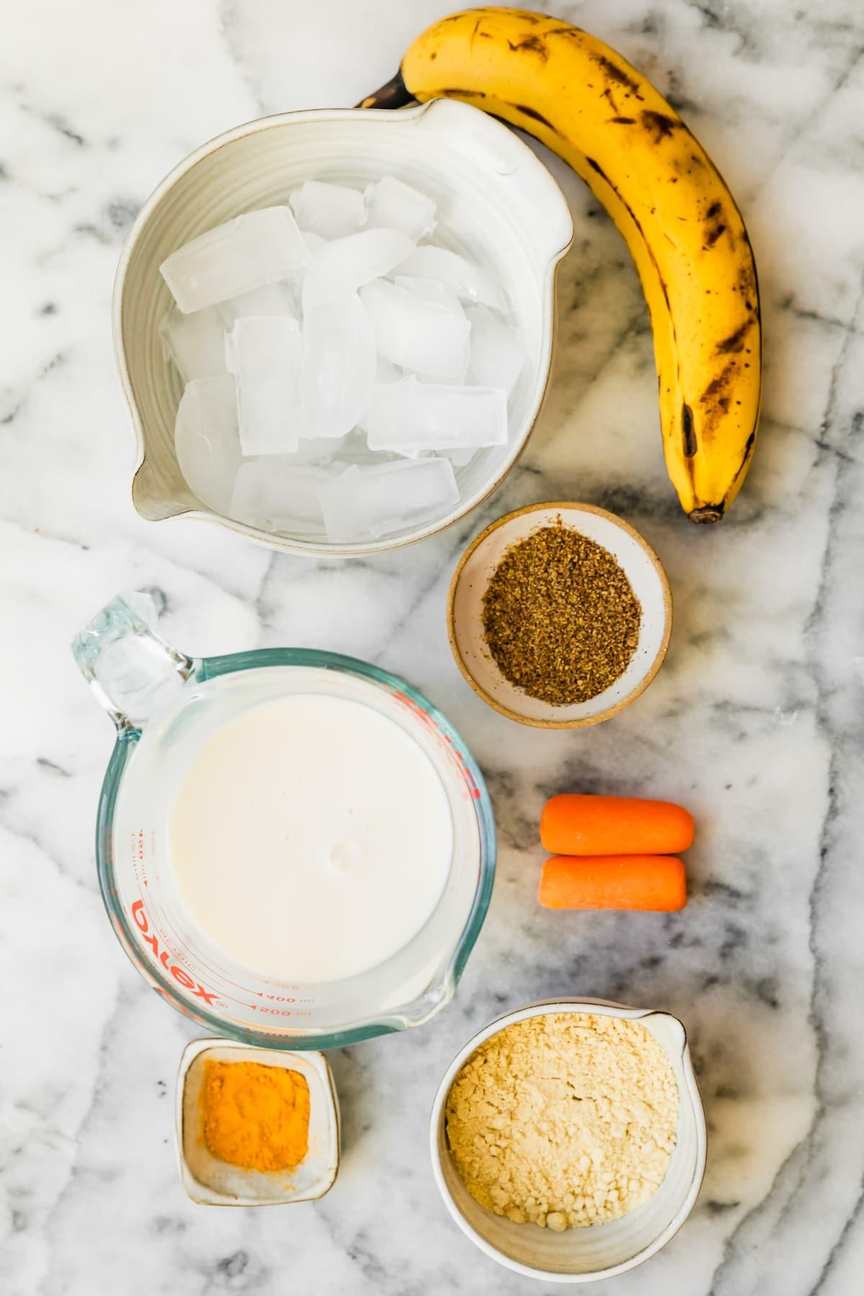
[request] 3 in of clearance, enough for the small square dish located at <233, 1177>?
1: Yes
2: No
[reply] 1
[request] Give me the width of the orange carrot located at <614, 826>, please.
1: 0.7 in
2: 1.2 in
3: 2.1 in
[reply] 1
[request] Judging by the image, how wide do you think the white ceramic bowl located at <355, 155> is?
1: 11.1 in
2: 5.4 in
3: 2.6 in
4: 1.3 in
[reply] 2
[request] Does the bowl with ice cubes located at <340, 325> fit in 4 in of space side to side?
1: No
2: Yes
[reply] 1
[request] Please estimate the real-world length of the orange carrot located at <614, 826>, taking its longest visible dimension.
1: 1.9 in
2: 6.8 in
3: 2.9 in
4: 4.5 in
[reply] 1
[request] Can you estimate how wide the bowl of ground flaxseed located at <559, 615> actually is?
1: 1.7 in
2: 4.8 in
3: 8.1 in
4: 2.8 in
[reply] 4
[request] Find the distance between the bowl with ice cubes located at <340, 325> and the camera.
1: 26.9 in
2: 17.0 in
[reply] 2
